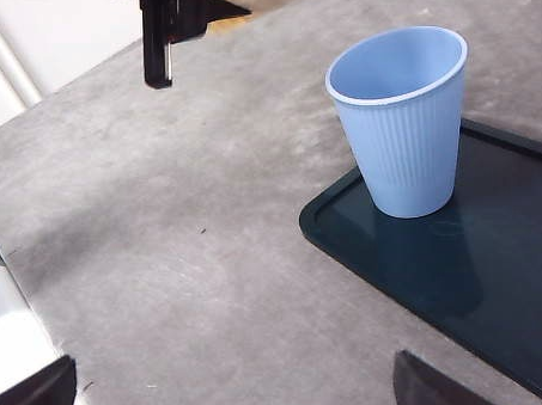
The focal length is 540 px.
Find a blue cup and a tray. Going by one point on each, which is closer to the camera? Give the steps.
Blue cup: at (396, 85), depth ≈ 36.7 cm
Tray: at (483, 268), depth ≈ 33.3 cm
Depths: 33.3 < 36.7
Closer to the camera: tray
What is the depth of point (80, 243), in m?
0.510
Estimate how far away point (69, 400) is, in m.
0.118
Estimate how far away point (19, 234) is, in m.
0.558
